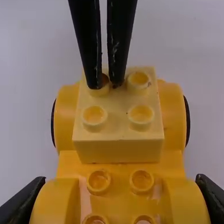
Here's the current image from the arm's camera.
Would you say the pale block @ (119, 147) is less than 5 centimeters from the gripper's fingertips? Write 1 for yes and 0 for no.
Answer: 1
